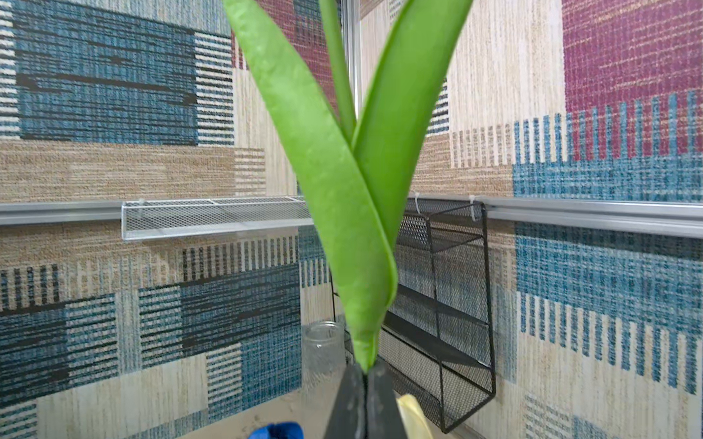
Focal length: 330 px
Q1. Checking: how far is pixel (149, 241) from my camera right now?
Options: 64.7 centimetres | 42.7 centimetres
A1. 64.7 centimetres

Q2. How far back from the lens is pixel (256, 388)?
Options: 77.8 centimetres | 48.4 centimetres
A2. 77.8 centimetres

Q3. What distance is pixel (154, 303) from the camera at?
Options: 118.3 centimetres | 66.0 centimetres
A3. 66.0 centimetres

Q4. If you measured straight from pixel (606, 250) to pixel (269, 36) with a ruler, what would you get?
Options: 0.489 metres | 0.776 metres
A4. 0.489 metres

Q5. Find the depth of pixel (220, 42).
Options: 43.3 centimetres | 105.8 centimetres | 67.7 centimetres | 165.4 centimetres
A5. 67.7 centimetres

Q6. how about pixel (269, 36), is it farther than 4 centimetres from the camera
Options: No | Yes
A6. Yes

